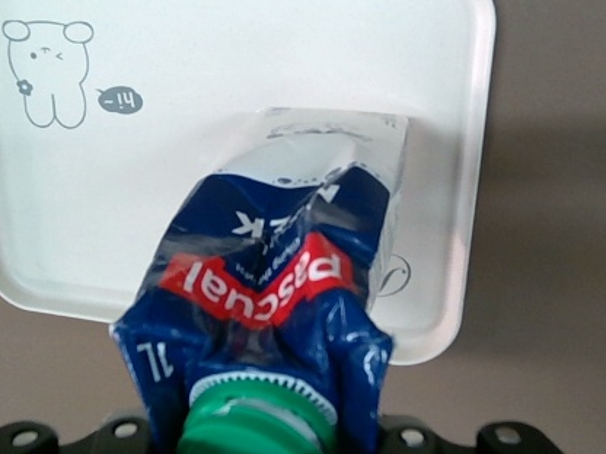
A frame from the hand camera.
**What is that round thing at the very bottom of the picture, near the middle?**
It is the green screw cap of a carton.

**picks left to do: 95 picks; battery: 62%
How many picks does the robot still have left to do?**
The robot still has 95 picks left to do.

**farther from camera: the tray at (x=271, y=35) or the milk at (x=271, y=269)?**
The tray.

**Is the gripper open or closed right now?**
Open

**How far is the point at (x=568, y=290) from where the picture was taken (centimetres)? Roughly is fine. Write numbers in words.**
Thirty-one centimetres.

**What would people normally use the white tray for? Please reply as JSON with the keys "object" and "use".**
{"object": "white tray", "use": "holding or carrying items"}

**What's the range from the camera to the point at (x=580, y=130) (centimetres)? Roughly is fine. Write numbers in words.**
Twenty-eight centimetres.

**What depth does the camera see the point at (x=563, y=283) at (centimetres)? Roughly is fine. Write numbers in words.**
Thirty-one centimetres.

